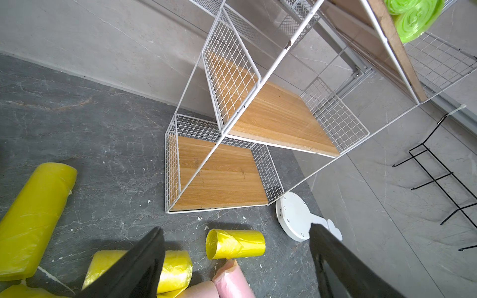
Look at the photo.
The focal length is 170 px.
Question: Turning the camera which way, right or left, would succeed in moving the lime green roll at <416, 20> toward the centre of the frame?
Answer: Right.

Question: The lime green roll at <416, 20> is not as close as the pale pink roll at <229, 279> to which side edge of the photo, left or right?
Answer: Left.

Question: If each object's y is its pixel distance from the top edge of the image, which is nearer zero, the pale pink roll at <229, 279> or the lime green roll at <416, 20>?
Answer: The lime green roll.

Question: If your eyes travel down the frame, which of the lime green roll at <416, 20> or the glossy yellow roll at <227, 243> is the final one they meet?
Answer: The glossy yellow roll.

